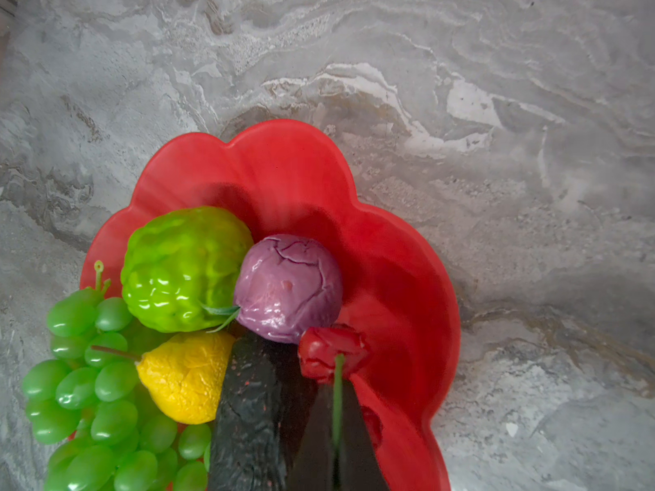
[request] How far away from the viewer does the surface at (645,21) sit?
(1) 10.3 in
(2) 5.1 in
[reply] 2
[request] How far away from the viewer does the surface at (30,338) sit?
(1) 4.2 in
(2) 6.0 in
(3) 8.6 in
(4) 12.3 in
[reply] 4
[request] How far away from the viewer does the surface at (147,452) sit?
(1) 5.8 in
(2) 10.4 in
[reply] 1
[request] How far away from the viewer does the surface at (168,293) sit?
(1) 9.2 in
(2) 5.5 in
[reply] 2
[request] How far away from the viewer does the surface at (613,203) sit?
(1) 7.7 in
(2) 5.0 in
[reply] 2
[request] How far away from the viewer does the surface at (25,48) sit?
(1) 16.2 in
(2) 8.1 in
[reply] 1
